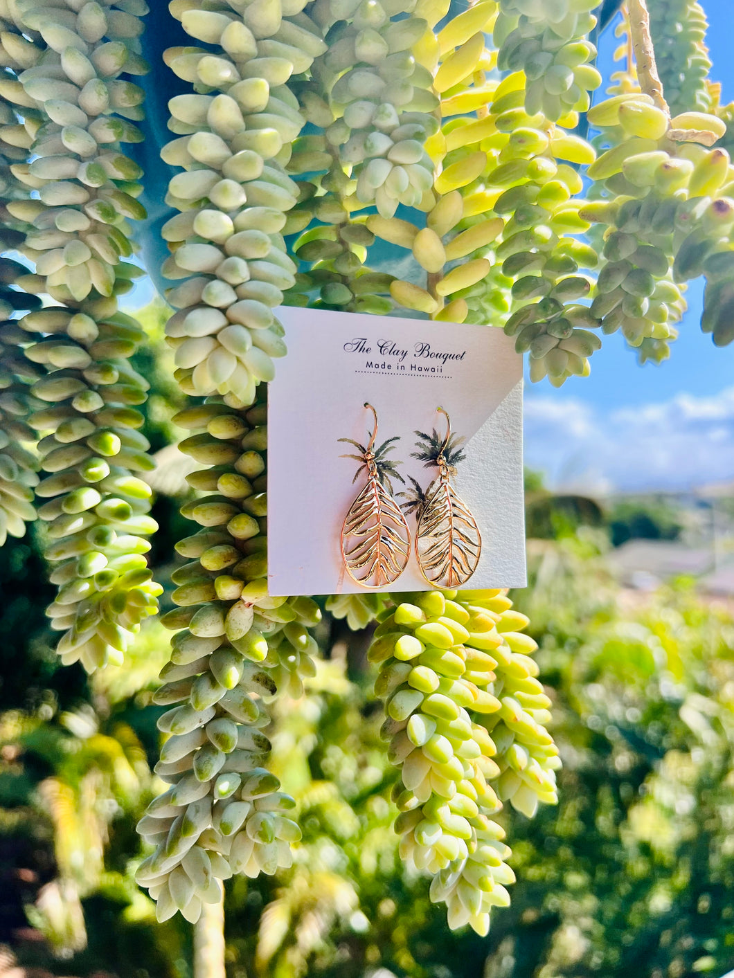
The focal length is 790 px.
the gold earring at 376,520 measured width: 2 cm
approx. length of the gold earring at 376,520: 6 cm
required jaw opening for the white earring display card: 9 cm
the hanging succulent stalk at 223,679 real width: 5 cm
